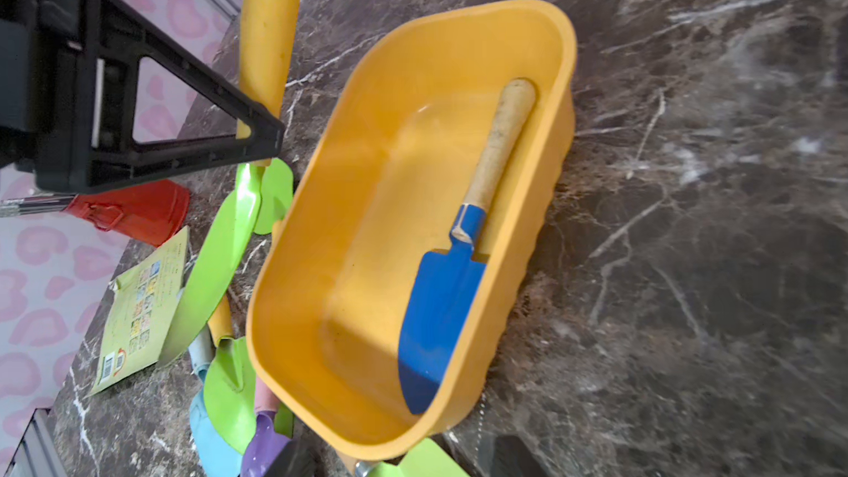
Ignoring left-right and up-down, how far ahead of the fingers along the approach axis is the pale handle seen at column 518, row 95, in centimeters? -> 19.6 cm
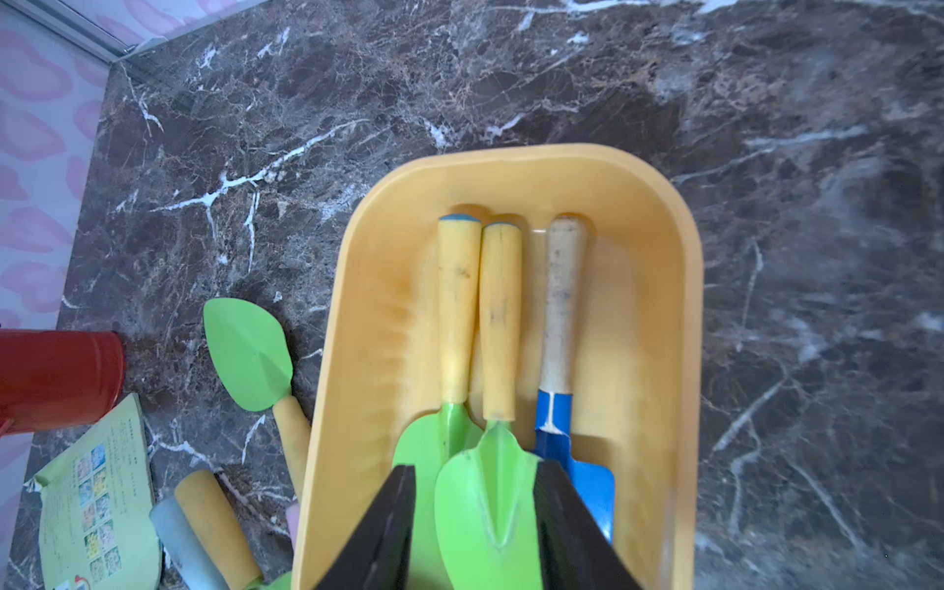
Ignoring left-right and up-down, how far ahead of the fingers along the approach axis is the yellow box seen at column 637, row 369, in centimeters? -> 7.5 cm
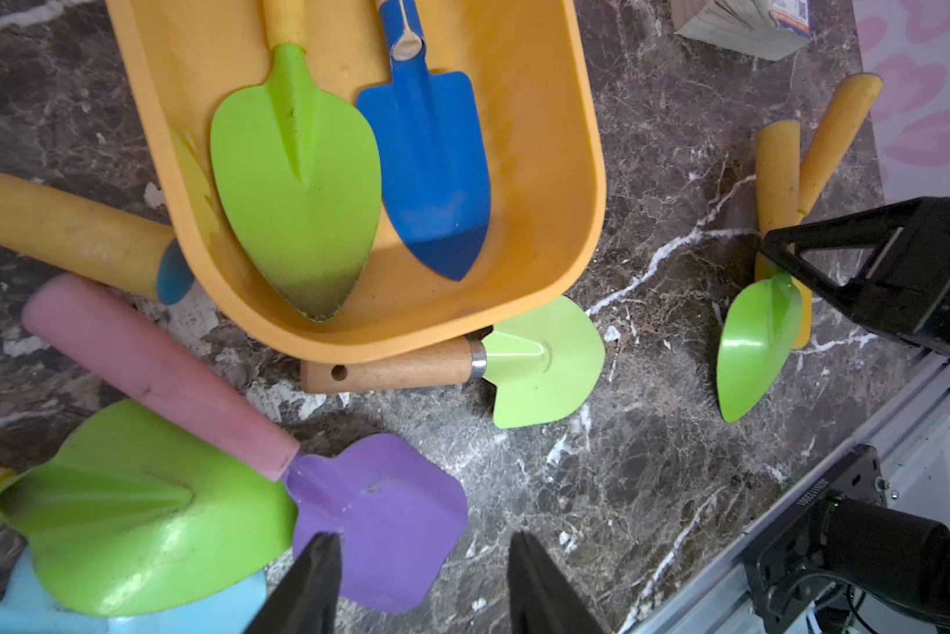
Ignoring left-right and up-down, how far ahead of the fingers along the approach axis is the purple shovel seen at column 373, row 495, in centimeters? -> 5.9 cm
